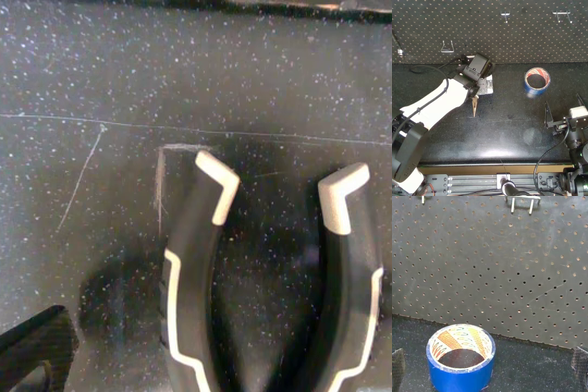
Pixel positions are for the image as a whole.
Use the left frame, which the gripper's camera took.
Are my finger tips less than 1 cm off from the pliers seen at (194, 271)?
No.

